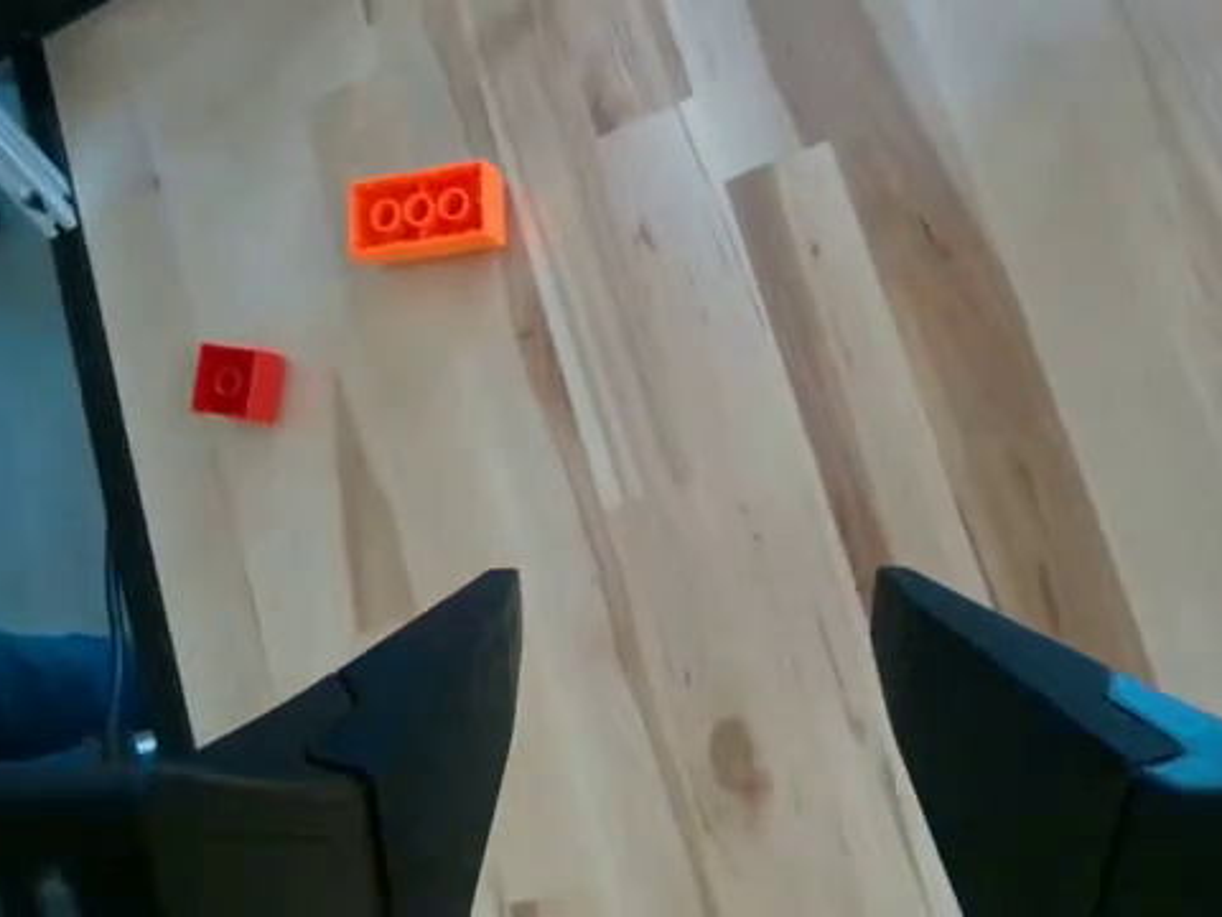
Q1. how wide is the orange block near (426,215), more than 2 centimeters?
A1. yes

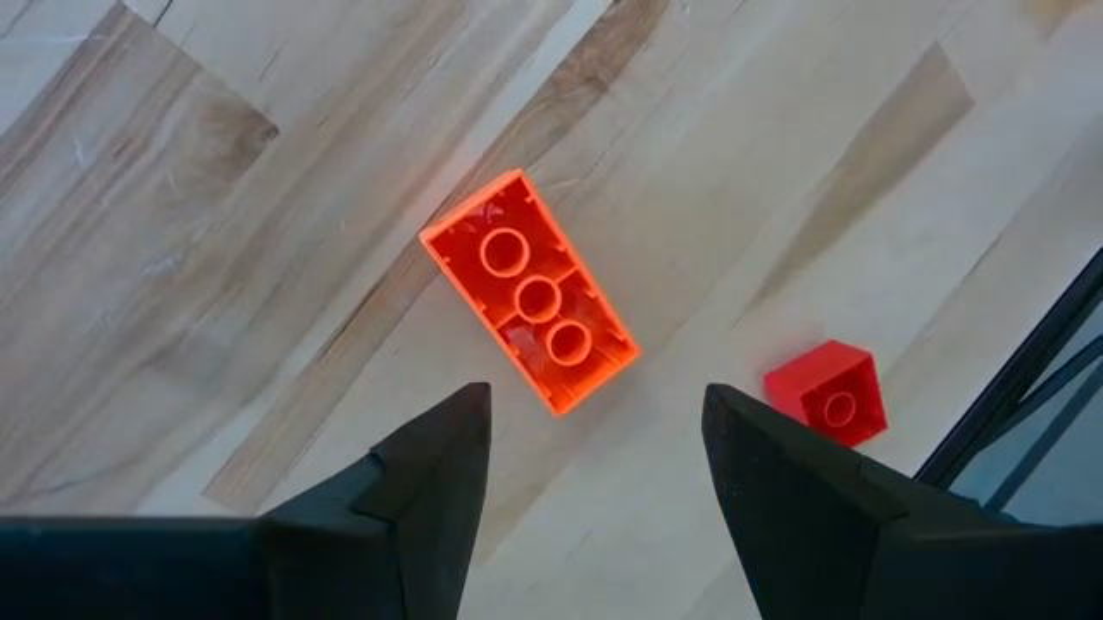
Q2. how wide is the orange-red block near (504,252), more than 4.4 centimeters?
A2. no

